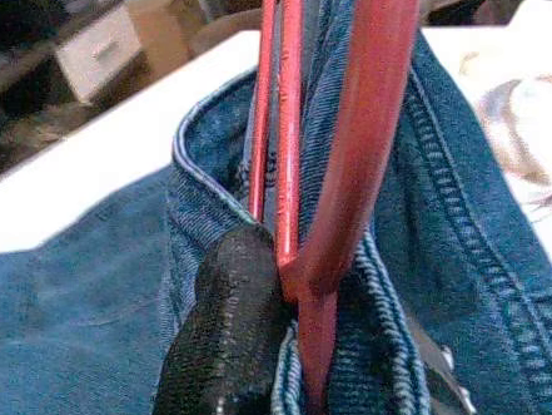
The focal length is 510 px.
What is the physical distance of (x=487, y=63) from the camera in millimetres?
374

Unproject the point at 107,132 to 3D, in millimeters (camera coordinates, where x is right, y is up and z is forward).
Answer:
(-170, 76, 500)

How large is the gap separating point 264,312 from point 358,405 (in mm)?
15

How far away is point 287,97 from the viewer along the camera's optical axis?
9.7 centimetres

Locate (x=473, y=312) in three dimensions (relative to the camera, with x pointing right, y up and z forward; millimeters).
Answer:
(51, -27, 134)

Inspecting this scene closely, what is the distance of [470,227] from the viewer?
137mm

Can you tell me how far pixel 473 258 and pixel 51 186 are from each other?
39.3 cm

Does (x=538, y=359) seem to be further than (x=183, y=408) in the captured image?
Yes

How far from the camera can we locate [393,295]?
0.062 metres

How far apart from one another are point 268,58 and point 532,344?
0.098 m

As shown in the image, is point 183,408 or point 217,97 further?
point 217,97

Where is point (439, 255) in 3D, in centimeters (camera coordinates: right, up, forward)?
(4.5, -1.3, 14.3)

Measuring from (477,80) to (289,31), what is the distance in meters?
0.296

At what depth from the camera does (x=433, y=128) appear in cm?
14.4

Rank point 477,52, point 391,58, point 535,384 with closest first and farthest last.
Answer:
point 391,58 < point 535,384 < point 477,52

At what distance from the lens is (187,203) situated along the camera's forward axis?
11.3 cm

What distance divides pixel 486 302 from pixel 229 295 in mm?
93

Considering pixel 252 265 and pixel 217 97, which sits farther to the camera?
pixel 217 97

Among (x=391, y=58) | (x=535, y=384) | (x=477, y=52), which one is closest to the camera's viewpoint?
(x=391, y=58)

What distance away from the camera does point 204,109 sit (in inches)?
5.28

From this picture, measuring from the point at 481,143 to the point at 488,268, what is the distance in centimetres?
3.7

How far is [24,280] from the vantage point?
0.289m

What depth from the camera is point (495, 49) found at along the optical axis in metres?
0.383
